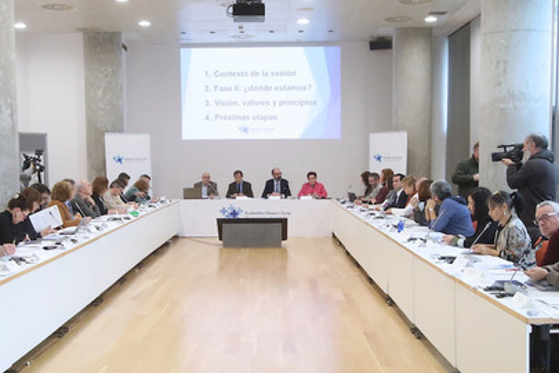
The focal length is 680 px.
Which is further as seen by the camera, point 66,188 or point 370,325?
point 66,188

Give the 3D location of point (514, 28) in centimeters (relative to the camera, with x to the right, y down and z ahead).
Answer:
(238, -161, 717)

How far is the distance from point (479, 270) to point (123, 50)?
1134 centimetres

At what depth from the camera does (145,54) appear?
15.0m

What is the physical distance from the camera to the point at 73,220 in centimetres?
743

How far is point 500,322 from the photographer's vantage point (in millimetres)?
3431

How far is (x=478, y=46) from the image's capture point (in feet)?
40.3

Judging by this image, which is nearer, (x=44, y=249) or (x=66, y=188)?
(x=44, y=249)

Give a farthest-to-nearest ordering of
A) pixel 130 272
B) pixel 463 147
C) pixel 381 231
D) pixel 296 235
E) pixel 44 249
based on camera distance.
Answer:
pixel 463 147 > pixel 296 235 > pixel 130 272 > pixel 381 231 > pixel 44 249

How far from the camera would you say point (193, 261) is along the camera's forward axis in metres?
9.09

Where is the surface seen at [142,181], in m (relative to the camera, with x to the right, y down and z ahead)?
(-2.15, -0.08, 10.55)

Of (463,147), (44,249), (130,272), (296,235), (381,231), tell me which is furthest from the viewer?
(463,147)

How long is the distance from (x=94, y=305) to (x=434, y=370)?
3329 millimetres

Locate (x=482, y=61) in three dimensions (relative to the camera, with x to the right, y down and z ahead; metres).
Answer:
(2.15, -1.33, 7.45)

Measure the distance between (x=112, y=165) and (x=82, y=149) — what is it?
219 centimetres

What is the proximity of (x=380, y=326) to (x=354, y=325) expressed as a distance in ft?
0.70

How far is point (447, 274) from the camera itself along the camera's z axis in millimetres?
4311

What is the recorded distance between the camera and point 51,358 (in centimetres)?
474

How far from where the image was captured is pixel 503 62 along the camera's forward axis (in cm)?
722

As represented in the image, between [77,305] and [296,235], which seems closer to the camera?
[77,305]

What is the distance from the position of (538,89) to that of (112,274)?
4797 millimetres

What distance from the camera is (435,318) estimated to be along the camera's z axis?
4.73m

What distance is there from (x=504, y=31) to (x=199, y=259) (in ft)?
15.7
